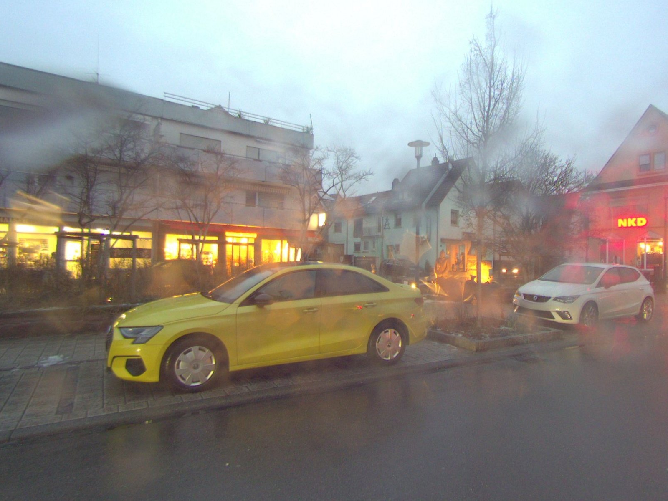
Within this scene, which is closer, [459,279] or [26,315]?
[26,315]

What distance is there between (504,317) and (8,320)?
9445mm

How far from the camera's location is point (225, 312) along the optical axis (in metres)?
4.89

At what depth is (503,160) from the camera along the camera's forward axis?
870 cm

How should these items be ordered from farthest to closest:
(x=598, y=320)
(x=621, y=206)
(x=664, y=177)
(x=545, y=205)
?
(x=621, y=206) → (x=664, y=177) → (x=545, y=205) → (x=598, y=320)

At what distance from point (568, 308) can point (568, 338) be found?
0.79m

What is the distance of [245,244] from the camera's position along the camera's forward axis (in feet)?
89.6

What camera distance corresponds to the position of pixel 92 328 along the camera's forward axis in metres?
8.00

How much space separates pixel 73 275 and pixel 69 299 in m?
0.61

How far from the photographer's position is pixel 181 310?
4.81m

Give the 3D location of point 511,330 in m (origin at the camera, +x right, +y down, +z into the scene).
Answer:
(3.42, 1.48, 7.72)

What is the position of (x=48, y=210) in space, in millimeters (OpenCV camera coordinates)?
(-13684, -1854, 20549)

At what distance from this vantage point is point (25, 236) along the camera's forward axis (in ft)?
84.3

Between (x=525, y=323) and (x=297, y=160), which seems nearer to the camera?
(x=525, y=323)

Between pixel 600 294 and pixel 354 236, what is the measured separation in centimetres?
3834

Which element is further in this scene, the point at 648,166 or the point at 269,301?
the point at 648,166

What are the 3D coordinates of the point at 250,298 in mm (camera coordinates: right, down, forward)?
(-1009, 562, 5069)

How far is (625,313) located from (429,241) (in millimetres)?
26755

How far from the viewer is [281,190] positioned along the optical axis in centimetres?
2850

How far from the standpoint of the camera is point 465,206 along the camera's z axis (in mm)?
8469

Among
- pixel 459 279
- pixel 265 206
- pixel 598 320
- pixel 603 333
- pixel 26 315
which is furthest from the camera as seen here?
pixel 265 206

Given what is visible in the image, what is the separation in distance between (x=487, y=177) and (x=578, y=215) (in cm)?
1249

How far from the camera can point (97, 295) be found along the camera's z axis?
925 cm
